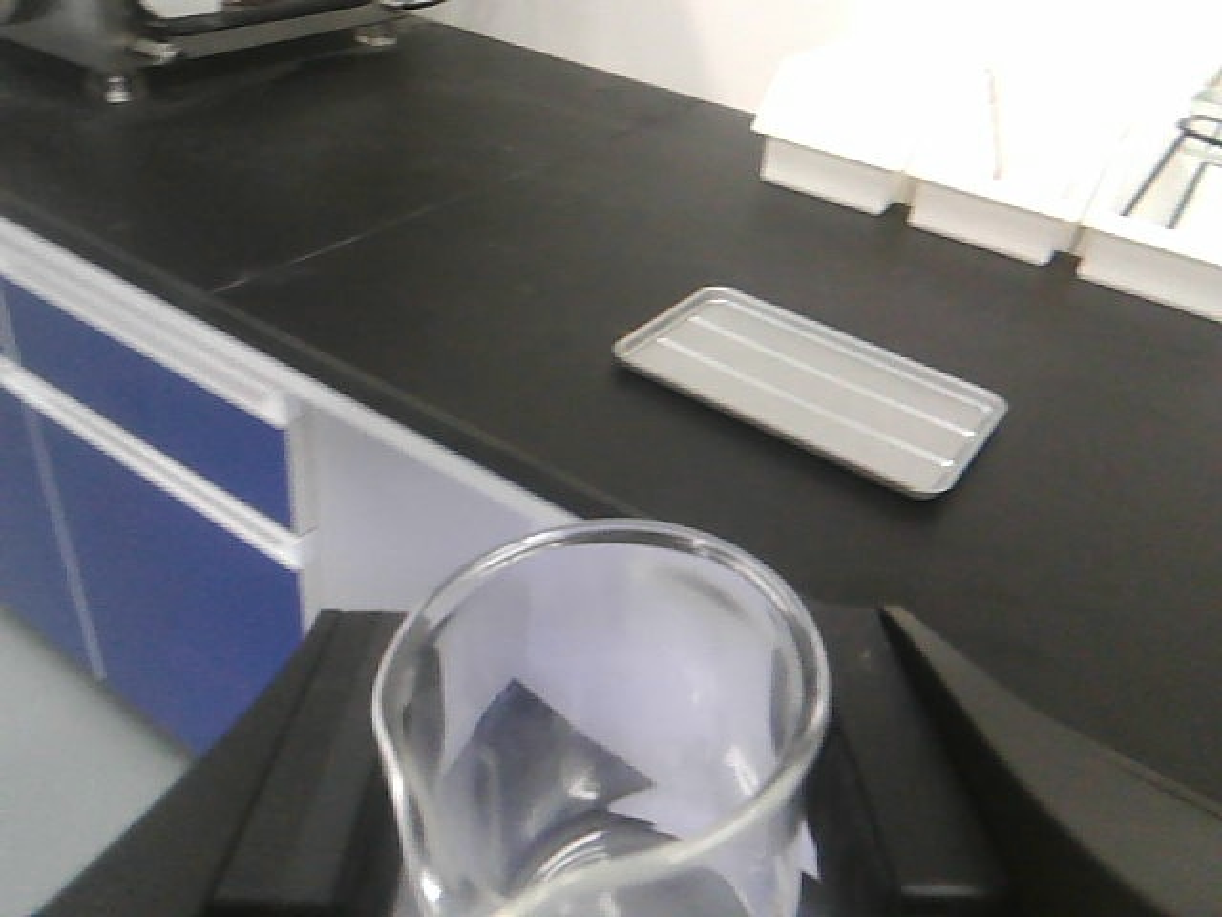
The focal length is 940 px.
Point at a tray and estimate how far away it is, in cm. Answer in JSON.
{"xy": [854, 402], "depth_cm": 62.7}
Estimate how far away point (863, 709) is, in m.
0.10
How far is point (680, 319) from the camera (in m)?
0.70
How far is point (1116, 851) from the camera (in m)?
0.07
